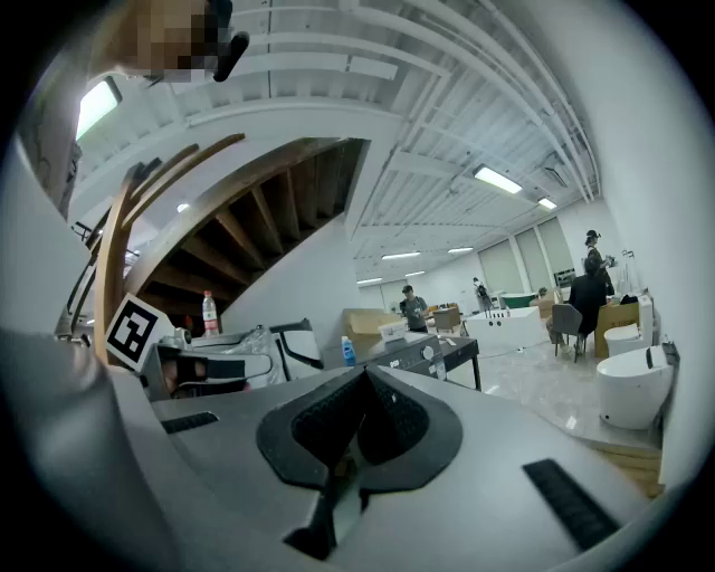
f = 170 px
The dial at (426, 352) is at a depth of 77 cm.
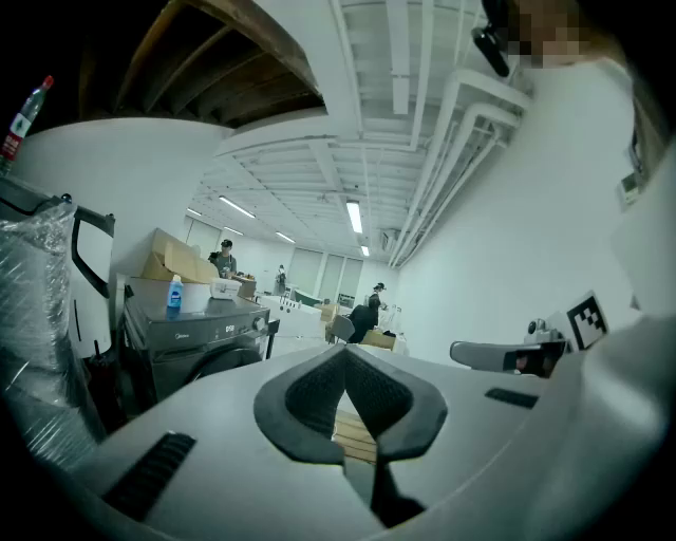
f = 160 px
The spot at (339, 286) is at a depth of 507 cm.
